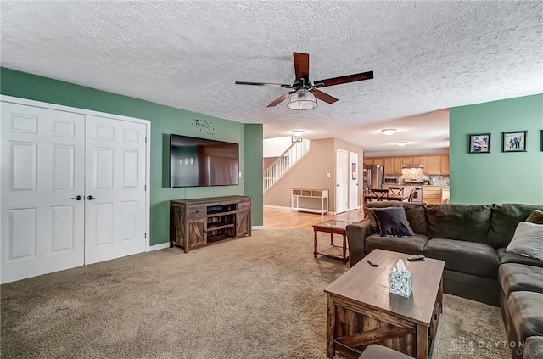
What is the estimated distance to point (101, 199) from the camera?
361cm

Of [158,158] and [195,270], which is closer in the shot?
[195,270]

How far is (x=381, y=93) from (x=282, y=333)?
11.1ft

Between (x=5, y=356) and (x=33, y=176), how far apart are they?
84.4 inches

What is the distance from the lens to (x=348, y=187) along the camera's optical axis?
350 inches

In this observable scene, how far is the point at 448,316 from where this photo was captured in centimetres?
223

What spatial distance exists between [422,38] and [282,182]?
276 inches

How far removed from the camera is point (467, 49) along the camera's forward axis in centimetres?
239

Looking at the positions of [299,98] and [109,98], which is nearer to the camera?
[299,98]

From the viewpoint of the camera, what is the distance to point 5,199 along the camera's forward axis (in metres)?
2.87

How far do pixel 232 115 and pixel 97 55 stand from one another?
8.81 ft

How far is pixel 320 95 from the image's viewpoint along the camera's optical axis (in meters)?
2.74

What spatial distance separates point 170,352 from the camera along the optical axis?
1.76 meters

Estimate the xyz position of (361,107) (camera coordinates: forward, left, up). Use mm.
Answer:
(4383, -1589, 1280)

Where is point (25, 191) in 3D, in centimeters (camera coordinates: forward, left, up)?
(300, 298, -14)

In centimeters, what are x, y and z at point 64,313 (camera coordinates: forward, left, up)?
(225, 189, -122)

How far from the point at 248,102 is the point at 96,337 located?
11.3 ft

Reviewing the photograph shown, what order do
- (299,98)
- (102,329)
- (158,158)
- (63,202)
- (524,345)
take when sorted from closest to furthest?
(524,345), (102,329), (299,98), (63,202), (158,158)

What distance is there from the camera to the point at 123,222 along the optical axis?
3854 millimetres

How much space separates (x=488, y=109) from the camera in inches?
158

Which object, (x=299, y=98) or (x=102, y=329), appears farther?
(x=299, y=98)

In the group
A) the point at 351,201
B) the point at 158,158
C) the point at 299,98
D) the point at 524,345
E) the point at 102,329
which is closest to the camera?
the point at 524,345

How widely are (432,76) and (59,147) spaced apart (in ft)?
15.8
